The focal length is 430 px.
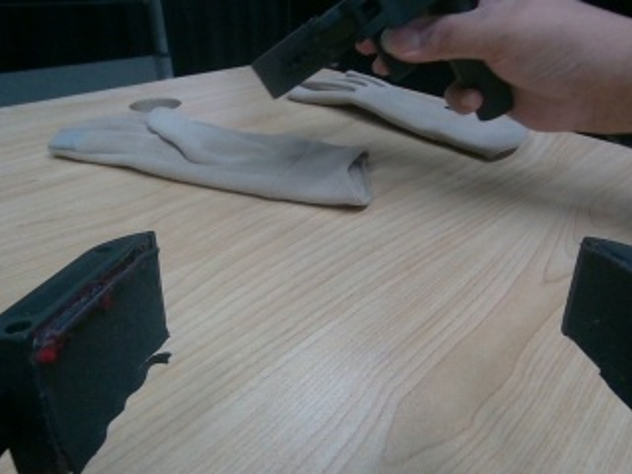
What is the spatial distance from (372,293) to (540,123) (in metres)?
0.147

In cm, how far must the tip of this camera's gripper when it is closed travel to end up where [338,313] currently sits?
8.0

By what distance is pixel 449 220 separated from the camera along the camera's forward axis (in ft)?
0.847

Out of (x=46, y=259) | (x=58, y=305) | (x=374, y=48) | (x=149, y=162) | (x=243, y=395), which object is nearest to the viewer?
(x=58, y=305)

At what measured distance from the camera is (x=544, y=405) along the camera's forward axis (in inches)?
5.95

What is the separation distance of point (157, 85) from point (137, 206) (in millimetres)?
292

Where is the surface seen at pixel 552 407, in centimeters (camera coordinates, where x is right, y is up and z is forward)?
(8.4, -6.1, 15.0)

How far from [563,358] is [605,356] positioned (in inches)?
3.96

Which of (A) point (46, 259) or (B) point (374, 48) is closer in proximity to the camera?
(A) point (46, 259)

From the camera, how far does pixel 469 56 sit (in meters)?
0.226

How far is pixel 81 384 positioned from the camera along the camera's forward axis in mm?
66

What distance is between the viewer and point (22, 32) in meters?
1.001

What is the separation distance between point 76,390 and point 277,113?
0.382 meters

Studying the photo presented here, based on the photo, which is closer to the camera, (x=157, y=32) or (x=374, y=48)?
(x=374, y=48)

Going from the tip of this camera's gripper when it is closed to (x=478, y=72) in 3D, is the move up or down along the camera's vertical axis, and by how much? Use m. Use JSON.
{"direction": "up", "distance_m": 0.100}

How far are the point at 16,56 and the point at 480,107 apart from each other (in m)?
1.183

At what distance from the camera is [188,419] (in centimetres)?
14.5

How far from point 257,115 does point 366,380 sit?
0.316m

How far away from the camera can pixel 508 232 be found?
9.77 inches

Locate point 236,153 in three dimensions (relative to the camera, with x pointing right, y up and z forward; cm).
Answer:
(-5.7, 6.0, 30.9)

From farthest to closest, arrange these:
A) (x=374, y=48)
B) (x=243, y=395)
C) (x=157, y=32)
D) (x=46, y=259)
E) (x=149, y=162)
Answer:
(x=157, y=32) → (x=149, y=162) → (x=374, y=48) → (x=46, y=259) → (x=243, y=395)

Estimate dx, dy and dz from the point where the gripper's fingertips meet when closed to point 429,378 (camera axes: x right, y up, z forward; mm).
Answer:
(31, -46, 48)

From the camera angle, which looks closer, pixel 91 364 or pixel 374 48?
pixel 91 364

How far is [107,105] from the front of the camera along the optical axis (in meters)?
0.434

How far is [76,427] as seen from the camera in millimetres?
65

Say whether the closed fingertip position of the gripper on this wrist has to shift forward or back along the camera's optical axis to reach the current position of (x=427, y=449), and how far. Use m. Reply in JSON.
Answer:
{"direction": "forward", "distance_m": 0.024}

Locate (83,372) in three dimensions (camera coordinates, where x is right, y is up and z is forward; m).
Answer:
(-0.036, -0.021, 0.067)
